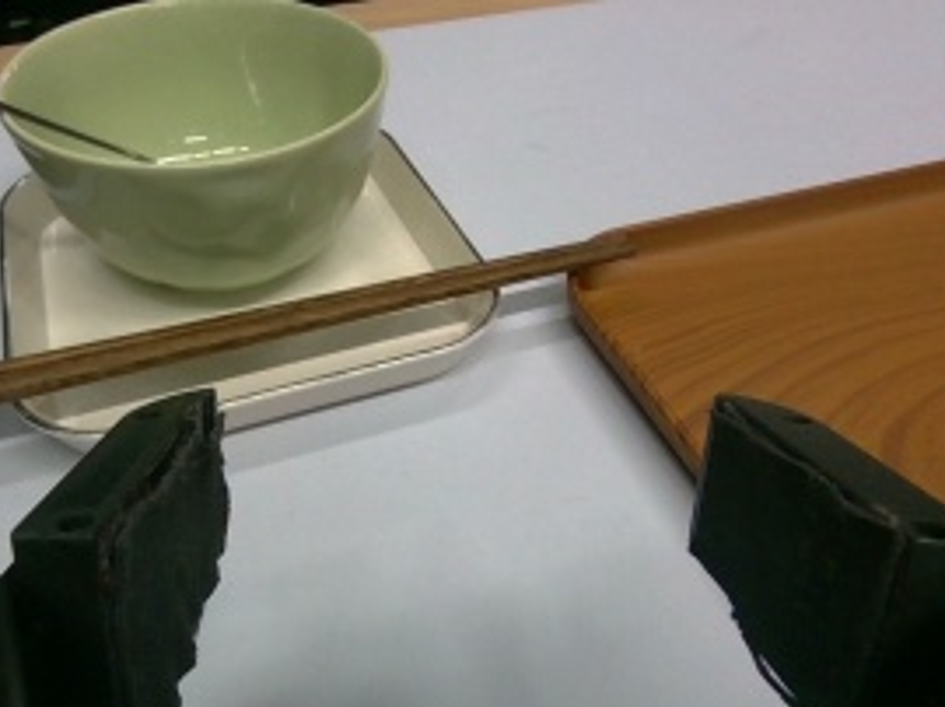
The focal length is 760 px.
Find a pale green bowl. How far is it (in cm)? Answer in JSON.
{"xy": [229, 85], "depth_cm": 28.6}
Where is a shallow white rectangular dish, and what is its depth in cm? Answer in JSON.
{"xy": [75, 302], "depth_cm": 25.9}
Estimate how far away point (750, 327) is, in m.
0.25
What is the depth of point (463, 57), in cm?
39.4
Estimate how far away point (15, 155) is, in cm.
32.8
